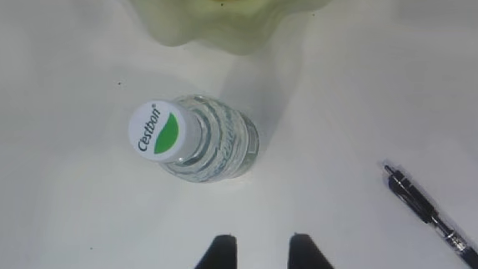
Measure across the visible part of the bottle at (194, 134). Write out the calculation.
Real span ≈ 5.4 cm
Edge pixels: (175, 174), (212, 99)
Apparent span = sqrt((212 - 175)^2 + (174 - 99)^2) = 84 px
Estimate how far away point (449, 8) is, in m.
0.349
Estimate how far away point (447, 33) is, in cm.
34.9
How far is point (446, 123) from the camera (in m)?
0.349
